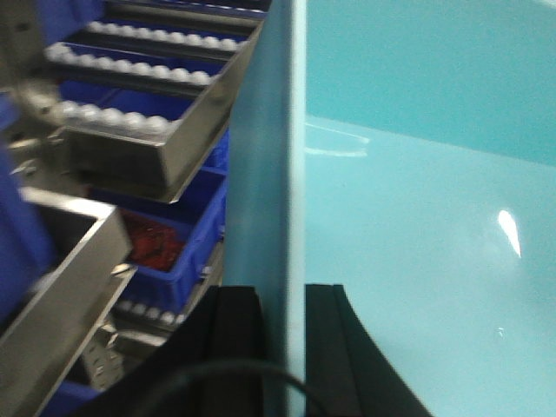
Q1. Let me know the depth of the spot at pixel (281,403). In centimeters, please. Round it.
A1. 8 cm

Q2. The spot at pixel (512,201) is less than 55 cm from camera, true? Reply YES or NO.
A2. YES

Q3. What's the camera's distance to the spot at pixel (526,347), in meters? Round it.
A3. 0.22 m

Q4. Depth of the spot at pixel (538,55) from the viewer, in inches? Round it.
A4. 9 in

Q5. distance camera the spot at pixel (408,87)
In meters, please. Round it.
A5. 0.24 m

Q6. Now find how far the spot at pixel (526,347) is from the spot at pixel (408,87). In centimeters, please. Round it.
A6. 15 cm

